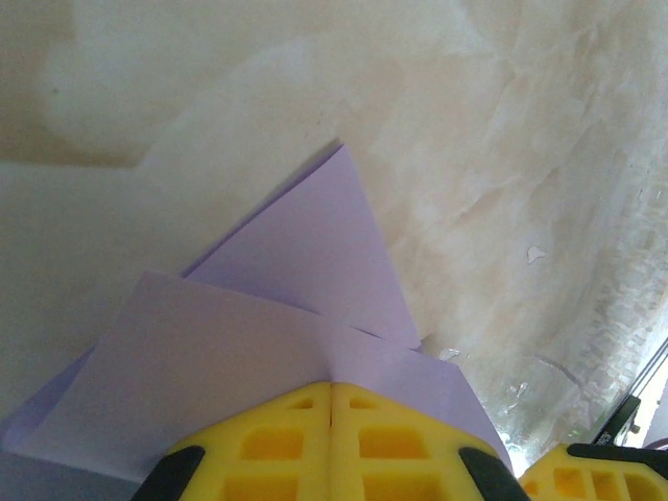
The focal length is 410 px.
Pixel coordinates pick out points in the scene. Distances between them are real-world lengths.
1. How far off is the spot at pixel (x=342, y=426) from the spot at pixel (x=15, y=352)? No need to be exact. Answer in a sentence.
distance from the spot at pixel (x=15, y=352) to the spot at pixel (x=342, y=426) is roughly 50 mm
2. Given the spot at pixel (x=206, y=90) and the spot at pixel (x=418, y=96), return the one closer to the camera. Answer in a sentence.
For the spot at pixel (x=206, y=90) versus the spot at pixel (x=418, y=96), closer to the camera is the spot at pixel (x=206, y=90).
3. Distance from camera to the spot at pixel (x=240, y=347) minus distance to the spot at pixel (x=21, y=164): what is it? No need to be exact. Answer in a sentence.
The distance from the camera to the spot at pixel (x=240, y=347) exceeds that to the spot at pixel (x=21, y=164) by 26 mm.
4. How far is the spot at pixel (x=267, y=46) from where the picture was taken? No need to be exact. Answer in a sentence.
Along the camera's viewing axis, the spot at pixel (x=267, y=46) is 60 mm out.
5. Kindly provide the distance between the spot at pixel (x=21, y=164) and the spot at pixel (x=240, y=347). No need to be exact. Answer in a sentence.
The estimated distance from the spot at pixel (x=240, y=347) to the spot at pixel (x=21, y=164) is 42 mm.
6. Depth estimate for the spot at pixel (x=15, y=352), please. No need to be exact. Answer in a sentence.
Along the camera's viewing axis, the spot at pixel (x=15, y=352) is 51 mm out.
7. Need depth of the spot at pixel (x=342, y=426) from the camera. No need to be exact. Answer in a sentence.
Measured from the camera, the spot at pixel (x=342, y=426) is 71 mm away.
